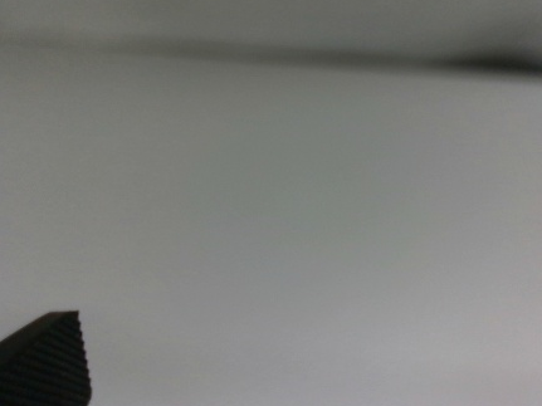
Please verify whether the lens is less than 0.5m from the spot at pixel (291, 195). Return JSON.
Answer: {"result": true}
Looking at this photo, what's the depth of the spot at pixel (123, 350) in meters? Return JSON.
Answer: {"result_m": 0.339}
Give me the range from the camera to the spot at pixel (301, 343). (Unit: meters) Return JSON.
Answer: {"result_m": 0.329}
I'm wondering how far the spot at pixel (88, 260) is from the spot at pixel (301, 343). (Unit: meters) Return JSON.
Answer: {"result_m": 0.146}
Tell me the distance from the viewpoint to the spot at pixel (517, 166). (Unit: meters) Return JSON.
Answer: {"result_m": 0.361}
